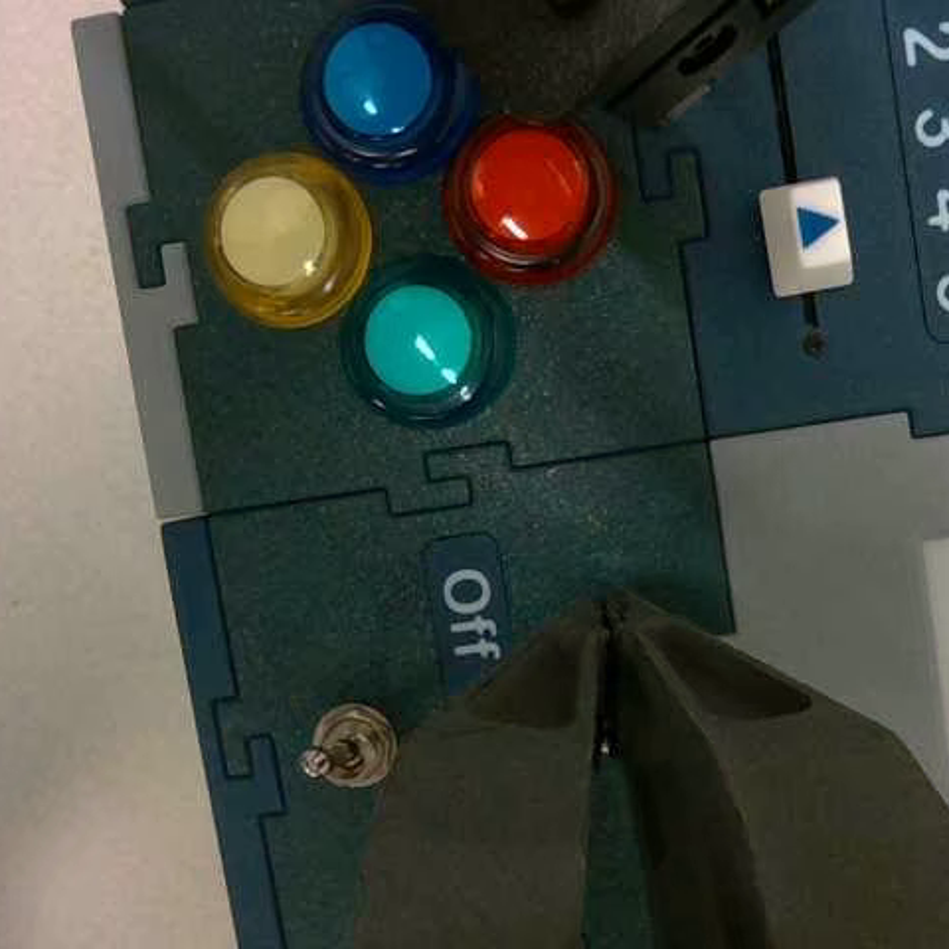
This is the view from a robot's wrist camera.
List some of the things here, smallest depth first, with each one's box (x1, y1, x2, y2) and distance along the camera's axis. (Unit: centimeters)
red push button: [445, 119, 617, 285]; 14.9 cm
blue push button: [302, 4, 478, 184]; 15.0 cm
green push button: [340, 255, 514, 427]; 15.1 cm
yellow push button: [206, 152, 372, 328]; 15.2 cm

